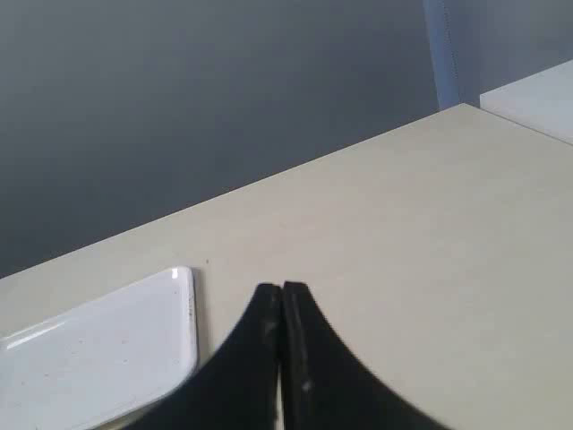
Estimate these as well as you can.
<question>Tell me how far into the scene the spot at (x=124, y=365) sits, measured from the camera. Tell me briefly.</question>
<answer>Relative to the camera, the spot at (x=124, y=365) sits at a depth of 16.6 in.</answer>
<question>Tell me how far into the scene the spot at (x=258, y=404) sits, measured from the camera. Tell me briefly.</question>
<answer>Relative to the camera, the spot at (x=258, y=404) sits at a depth of 2.6 in.</answer>
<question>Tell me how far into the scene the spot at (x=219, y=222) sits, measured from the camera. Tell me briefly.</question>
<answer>Relative to the camera, the spot at (x=219, y=222) sits at a depth of 24.3 in.</answer>
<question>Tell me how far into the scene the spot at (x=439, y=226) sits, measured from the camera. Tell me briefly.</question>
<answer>Relative to the camera, the spot at (x=439, y=226) sits at a depth of 18.1 in.</answer>
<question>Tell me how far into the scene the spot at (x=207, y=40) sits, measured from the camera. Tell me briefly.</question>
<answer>Relative to the camera, the spot at (x=207, y=40) sits at a depth of 26.7 in.</answer>
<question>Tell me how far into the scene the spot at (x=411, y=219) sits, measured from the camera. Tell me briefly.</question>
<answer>Relative to the camera, the spot at (x=411, y=219) sits at a depth of 19.1 in.</answer>
